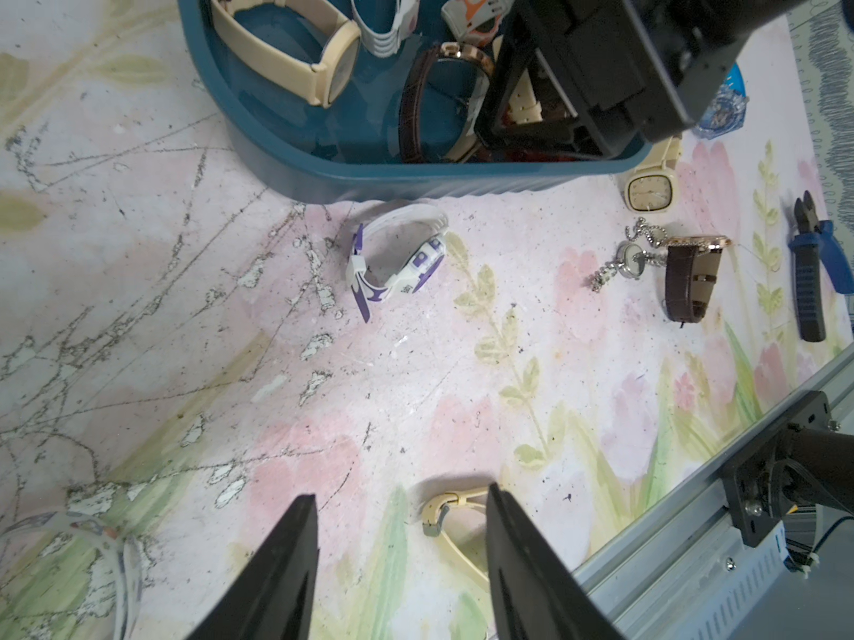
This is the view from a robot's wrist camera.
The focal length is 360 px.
Along the camera's axes, how far is it from the small chained watch seen at (630, 258) to the brown-strap watch seen at (686, 277) in each of left/right, up/down and forward/back? Round it.
Right by 4cm, down by 1cm and back by 0cm.

Would the fingertips move past the square cream watch seen at (649, 191) with the gripper advancing 9.6cm? Return a boolean.
False

What's the sideways direction that gets the gripper clear of the square cream watch seen at (649, 191)?
Left.

